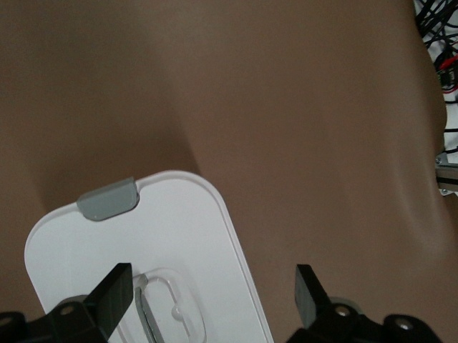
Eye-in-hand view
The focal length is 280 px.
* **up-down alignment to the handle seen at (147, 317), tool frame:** 118mm down.
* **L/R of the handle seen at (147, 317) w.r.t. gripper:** Left.
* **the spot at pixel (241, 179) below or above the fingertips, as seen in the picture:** Above.
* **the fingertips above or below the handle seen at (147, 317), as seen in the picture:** Above.
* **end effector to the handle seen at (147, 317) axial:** 147mm.
